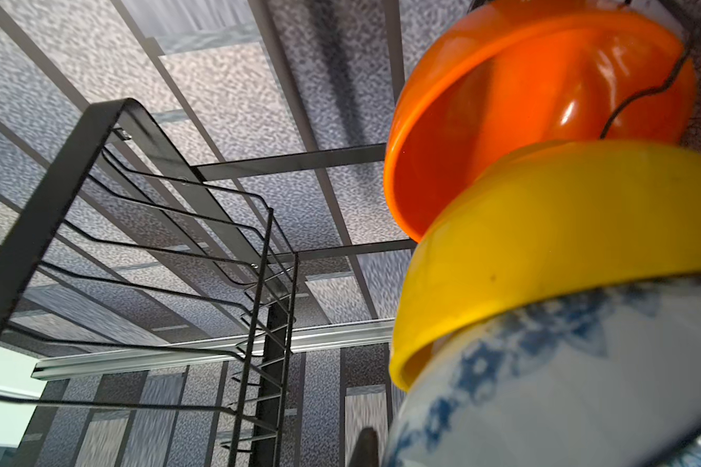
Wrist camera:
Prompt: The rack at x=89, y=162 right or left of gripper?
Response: left

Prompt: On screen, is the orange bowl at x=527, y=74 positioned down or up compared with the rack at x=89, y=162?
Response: up

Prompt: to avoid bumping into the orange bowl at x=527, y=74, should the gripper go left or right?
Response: left

